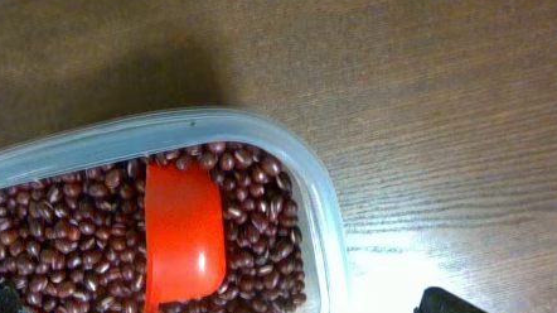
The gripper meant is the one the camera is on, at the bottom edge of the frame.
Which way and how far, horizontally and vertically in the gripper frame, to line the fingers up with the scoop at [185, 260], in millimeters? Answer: left: 14, then down: 25
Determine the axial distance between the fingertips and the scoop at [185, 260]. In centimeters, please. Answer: 4.7
